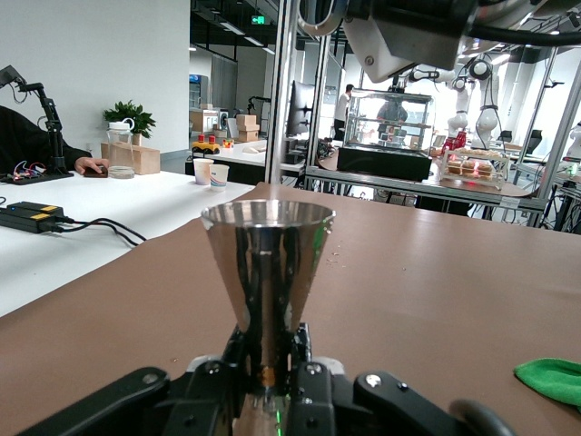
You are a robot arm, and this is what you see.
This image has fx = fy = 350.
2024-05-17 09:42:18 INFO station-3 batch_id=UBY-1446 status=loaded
### How much distance separates the camera from point 136,183 in centimeters? Number only.
122.4

### Camera-to-point 393,160 range in centimeters? Number only.
185.2

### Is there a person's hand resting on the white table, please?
Yes, a hand is resting on the white table at the left.

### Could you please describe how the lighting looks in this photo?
Bright indoor lighting.

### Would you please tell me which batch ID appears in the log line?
The batch ID in the log line is UBY-1446.

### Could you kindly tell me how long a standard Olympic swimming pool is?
A standard Olympic swimming pool is 50 metres long.

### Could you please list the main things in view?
There is a metal jigger held by a black gripper, a brown work surface, a green cloth, a white table with paper cups, a potted plant, and robot arms in the background.

